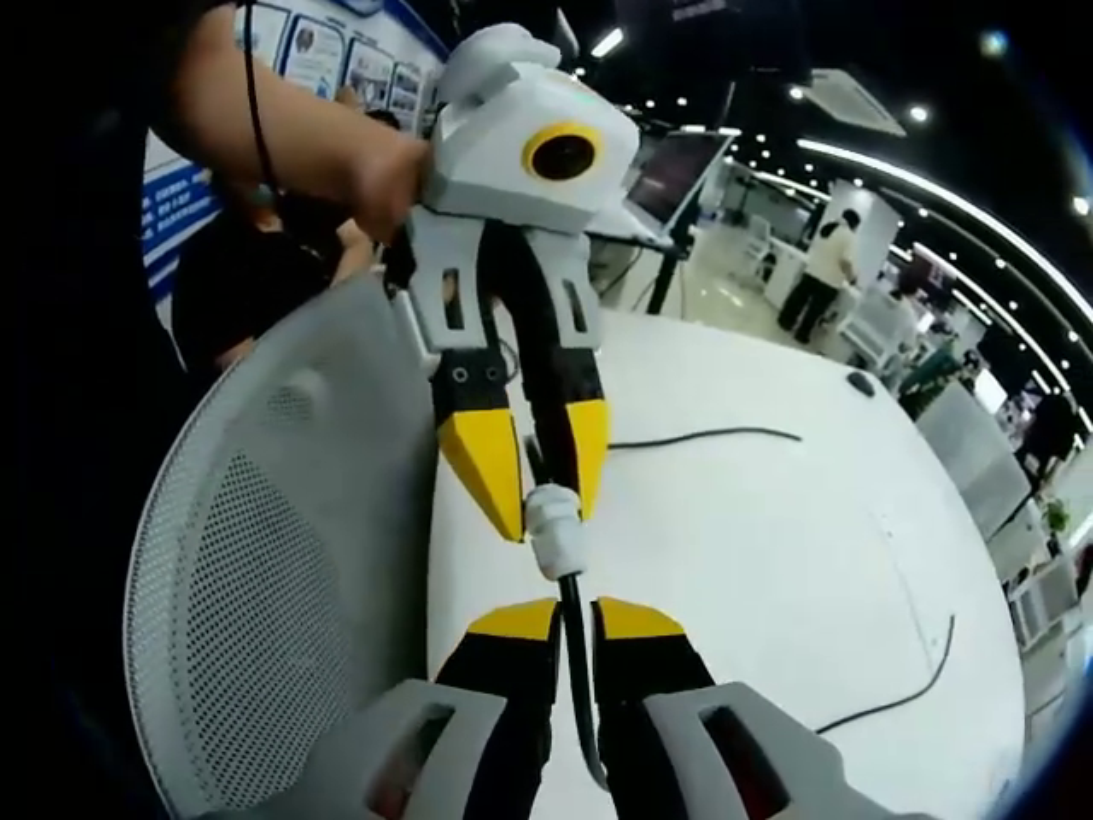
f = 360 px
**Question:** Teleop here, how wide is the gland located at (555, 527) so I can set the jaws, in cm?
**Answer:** 2.0 centimeters

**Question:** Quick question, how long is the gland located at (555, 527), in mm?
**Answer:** 32 millimeters

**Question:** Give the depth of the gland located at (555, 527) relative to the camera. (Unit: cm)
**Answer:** 11.7 centimeters

